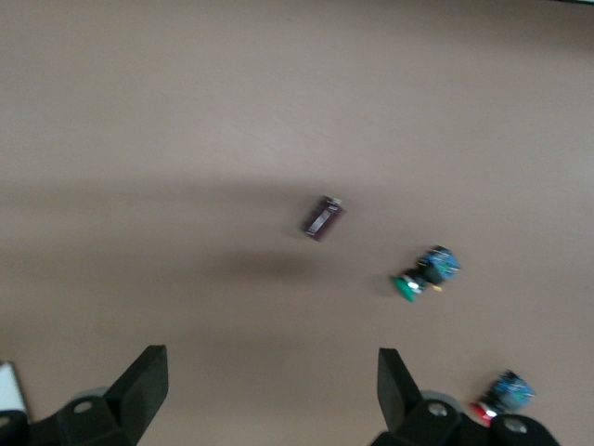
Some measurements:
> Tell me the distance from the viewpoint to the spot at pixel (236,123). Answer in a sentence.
The camera sees the spot at pixel (236,123) at a depth of 432 mm.
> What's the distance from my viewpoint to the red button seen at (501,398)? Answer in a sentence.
From the viewpoint of this photo, the red button seen at (501,398) is 488 mm away.
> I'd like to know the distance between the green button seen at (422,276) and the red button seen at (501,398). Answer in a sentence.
The estimated distance from the red button seen at (501,398) to the green button seen at (422,276) is 214 mm.
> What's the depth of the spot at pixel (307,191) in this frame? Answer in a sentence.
The distance from the camera to the spot at pixel (307,191) is 450 mm.
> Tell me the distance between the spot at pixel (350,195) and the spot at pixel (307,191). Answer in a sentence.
The distance of the spot at pixel (350,195) from the spot at pixel (307,191) is about 54 mm.
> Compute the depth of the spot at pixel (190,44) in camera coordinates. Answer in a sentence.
The depth of the spot at pixel (190,44) is 415 mm.
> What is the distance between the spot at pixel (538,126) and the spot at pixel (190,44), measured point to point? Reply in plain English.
Straight-line distance, the spot at pixel (538,126) to the spot at pixel (190,44): 439 mm.
